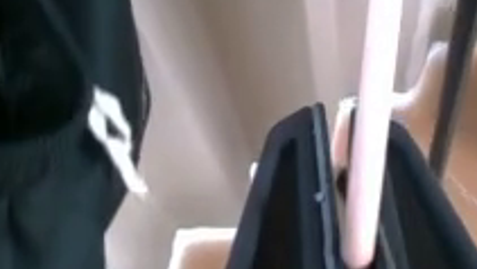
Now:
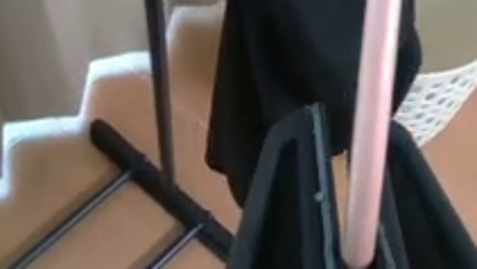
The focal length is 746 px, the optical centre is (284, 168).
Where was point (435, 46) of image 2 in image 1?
out of view
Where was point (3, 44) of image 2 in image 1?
[263, 96]
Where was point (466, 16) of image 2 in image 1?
out of view
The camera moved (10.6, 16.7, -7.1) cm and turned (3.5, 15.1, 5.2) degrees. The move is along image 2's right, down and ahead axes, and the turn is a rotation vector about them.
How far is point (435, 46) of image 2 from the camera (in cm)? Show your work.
Match in image 1: out of view, so can't triangulate
Depth by eye ≈ 144.3 cm
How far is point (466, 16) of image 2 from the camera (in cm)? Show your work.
Match in image 1: out of view, so can't triangulate
Depth by eye ≈ 137.1 cm
